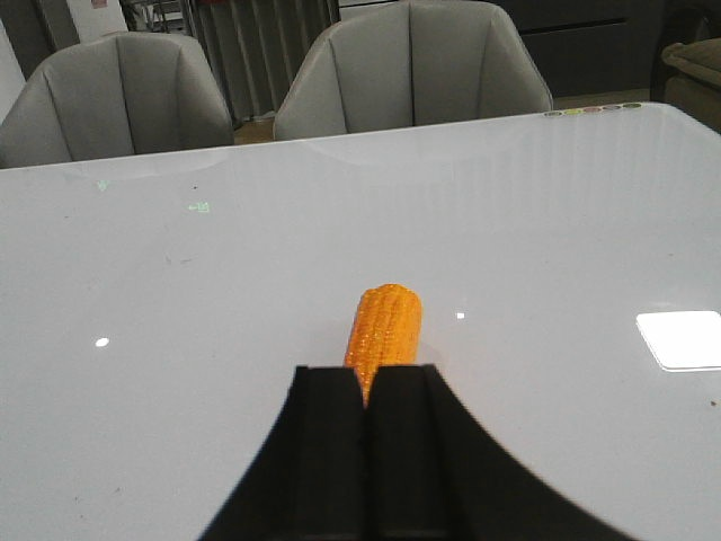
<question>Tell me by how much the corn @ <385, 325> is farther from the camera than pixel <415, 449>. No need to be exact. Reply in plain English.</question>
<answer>The corn @ <385, 325> sits 26 cm further back.</answer>
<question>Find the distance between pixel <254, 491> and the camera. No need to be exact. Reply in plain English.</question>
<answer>Estimated at 8 cm.</answer>
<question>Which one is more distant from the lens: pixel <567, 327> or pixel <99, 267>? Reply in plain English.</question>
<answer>Pixel <99, 267> is further away.</answer>
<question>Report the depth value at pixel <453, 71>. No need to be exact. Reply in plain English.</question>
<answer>98 cm.</answer>
